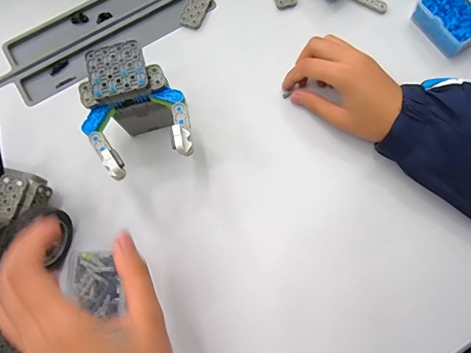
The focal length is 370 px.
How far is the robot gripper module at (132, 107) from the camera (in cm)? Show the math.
Opposite edges: (85, 57), (125, 171)
True size ≈ 11.7 cm
Apparent size = √((125 - 85)² + (171 - 57)²) = 121 px
Distance = focal length · true size / apparent size = 370 · 11.7 / 121 = 35.8 cm
